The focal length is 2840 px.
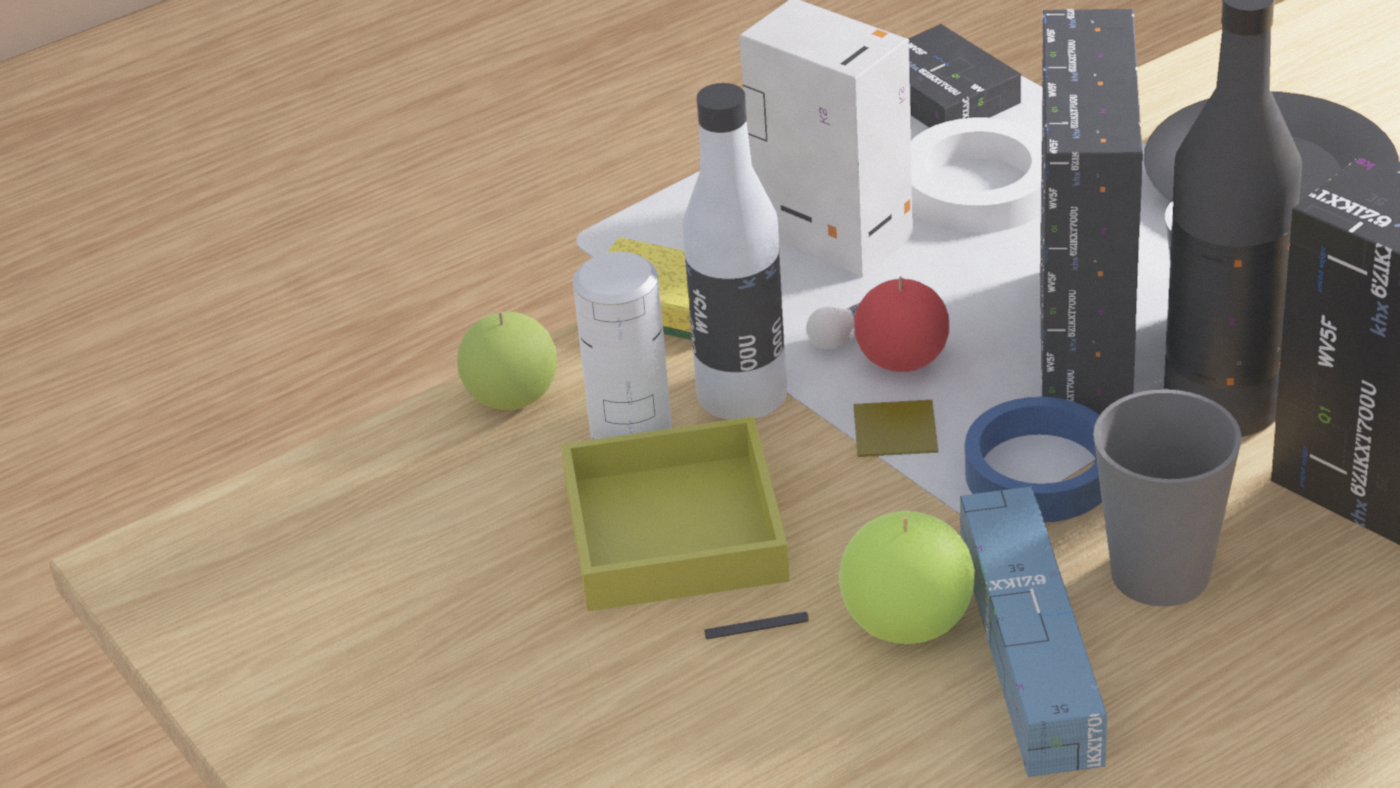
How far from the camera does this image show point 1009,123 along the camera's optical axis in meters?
2.057

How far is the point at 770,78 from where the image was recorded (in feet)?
6.283

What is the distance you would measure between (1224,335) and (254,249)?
2.093 metres

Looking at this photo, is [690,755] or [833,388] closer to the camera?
[690,755]

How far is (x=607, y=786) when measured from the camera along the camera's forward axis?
160.4cm

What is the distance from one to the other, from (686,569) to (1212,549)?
1.025ft

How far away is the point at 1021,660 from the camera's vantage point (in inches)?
63.02

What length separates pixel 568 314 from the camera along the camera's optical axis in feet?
11.443

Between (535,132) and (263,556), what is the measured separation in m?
2.084

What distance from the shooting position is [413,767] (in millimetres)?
1626

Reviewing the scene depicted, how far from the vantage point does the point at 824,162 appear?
6.314ft

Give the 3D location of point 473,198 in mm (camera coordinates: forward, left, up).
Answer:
(3698, 295, 255)

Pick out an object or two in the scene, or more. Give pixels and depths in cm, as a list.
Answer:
- bottle (1233, 231): 170.4 cm

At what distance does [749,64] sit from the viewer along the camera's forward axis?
1921 millimetres

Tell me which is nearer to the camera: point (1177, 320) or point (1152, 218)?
point (1177, 320)

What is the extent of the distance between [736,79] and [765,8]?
18.7 cm

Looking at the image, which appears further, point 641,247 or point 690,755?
point 641,247

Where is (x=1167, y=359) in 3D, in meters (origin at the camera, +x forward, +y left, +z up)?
(1.806, -0.297, 0.022)
